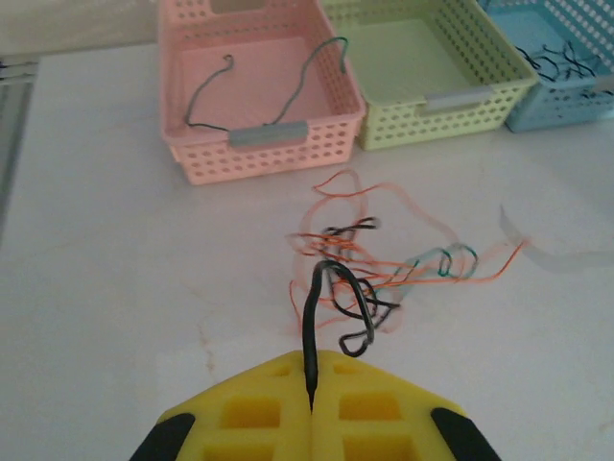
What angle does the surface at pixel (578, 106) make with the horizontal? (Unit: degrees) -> 83°
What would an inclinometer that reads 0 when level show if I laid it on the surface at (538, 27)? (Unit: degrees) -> 1°
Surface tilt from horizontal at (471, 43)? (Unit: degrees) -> 88°
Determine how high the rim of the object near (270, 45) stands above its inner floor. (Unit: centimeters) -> 7.7 centimeters
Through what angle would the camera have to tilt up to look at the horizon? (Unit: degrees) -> 58°
